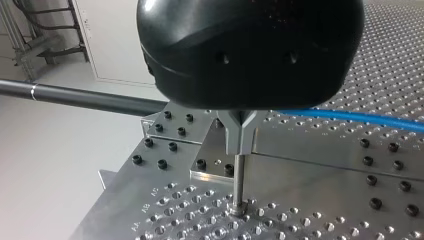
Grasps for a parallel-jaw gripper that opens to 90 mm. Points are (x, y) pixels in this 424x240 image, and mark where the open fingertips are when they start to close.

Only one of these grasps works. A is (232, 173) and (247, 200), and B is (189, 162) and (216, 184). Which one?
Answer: A

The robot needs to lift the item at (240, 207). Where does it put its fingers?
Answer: [[222, 175], [253, 200]]

